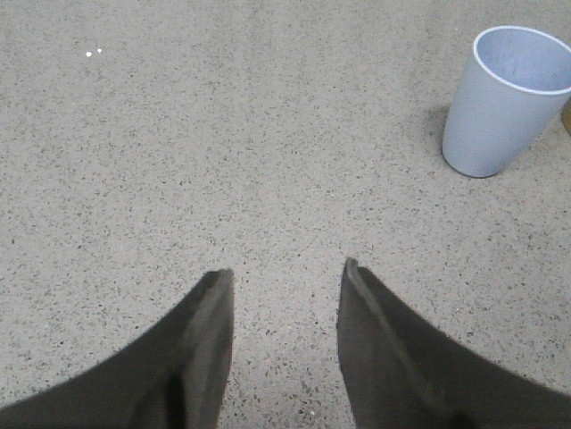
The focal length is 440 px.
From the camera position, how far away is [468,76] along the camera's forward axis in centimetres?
32.2

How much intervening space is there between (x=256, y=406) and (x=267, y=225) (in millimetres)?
129

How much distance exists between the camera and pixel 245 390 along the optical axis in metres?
0.271

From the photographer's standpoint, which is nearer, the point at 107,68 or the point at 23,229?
the point at 23,229

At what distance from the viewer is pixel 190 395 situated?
80mm

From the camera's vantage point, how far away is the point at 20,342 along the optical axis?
28.1 cm

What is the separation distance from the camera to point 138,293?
0.304 m

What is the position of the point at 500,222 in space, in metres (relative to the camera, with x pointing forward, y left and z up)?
(0.356, -0.173, -0.023)

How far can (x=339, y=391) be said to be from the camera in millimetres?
274

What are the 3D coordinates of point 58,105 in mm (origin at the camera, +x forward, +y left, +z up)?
(410, 212, 82)

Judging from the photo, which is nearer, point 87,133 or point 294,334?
point 294,334

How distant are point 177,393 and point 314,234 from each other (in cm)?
27.1

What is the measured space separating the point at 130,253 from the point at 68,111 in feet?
0.559

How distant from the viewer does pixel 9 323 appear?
0.943ft

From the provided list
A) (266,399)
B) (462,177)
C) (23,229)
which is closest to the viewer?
(266,399)

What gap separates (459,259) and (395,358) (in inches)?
11.03

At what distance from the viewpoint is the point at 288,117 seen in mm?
418

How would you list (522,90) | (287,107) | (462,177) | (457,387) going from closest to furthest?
(457,387) → (522,90) → (462,177) → (287,107)

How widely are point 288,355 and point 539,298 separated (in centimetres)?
18.6

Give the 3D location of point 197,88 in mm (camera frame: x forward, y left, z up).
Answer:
(436, 88, 106)

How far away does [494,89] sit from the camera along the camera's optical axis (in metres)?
0.302

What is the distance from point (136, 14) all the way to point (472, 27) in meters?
0.395

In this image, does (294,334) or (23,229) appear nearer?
(294,334)
